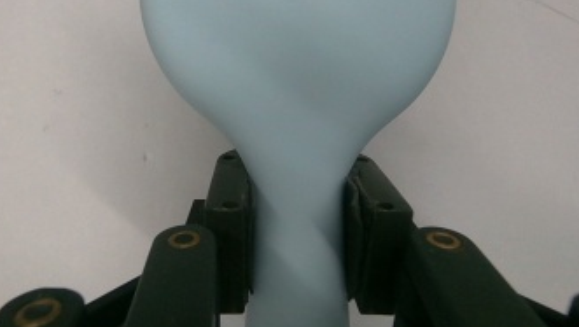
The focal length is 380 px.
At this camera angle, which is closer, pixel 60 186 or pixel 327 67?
pixel 327 67

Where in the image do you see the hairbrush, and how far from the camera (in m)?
[298, 224], 0.082 m

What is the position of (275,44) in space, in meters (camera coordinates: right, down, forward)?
(-0.003, -0.021, 0.067)

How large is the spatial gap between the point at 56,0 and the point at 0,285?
0.411 ft

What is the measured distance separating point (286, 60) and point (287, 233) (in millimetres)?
36

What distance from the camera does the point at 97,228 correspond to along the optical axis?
13.7 centimetres

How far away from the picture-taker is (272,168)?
0.253 ft

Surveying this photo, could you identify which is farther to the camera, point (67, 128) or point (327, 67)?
point (67, 128)

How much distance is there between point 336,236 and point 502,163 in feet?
0.34

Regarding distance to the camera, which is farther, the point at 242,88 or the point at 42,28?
the point at 42,28

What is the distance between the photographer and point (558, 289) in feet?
0.47

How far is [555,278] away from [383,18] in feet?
0.42

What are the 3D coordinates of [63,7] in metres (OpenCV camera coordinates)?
(-0.103, -0.071, 0.166)

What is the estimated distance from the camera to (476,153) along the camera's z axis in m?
0.16

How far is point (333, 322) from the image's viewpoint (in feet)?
0.27

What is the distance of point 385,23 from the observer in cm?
6.9

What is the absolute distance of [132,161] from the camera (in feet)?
0.48

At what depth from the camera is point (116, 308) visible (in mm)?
63
